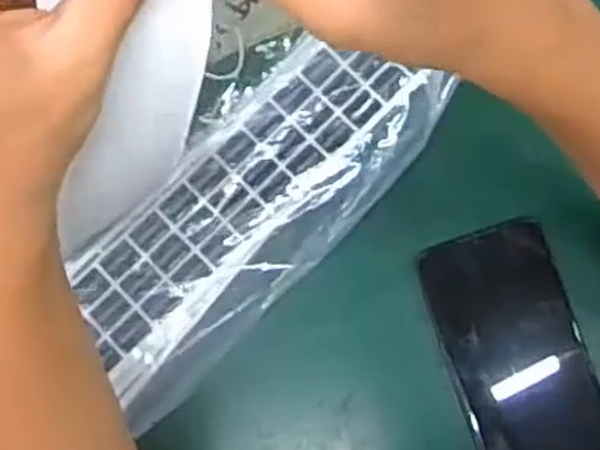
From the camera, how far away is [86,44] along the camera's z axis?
27.0cm

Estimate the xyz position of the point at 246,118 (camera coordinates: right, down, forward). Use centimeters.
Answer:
(-2.9, -6.1, 48.9)

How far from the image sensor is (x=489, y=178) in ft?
1.578

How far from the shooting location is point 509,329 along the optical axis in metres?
0.463

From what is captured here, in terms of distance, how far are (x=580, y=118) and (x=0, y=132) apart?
8.08 inches

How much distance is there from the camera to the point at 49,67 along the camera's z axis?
10.47 inches

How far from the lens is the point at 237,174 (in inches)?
19.00

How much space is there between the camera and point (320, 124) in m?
0.482

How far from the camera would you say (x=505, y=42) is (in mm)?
292

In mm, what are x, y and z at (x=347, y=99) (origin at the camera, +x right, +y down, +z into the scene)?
(28, -71, 481)

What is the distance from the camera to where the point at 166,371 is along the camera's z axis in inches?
18.39

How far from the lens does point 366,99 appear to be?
479mm

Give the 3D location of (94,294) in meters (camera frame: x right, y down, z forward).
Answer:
(-0.111, 0.038, 0.484)

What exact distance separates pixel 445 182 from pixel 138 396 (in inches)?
8.09

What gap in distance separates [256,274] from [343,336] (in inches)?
2.68

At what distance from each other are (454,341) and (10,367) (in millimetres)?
234
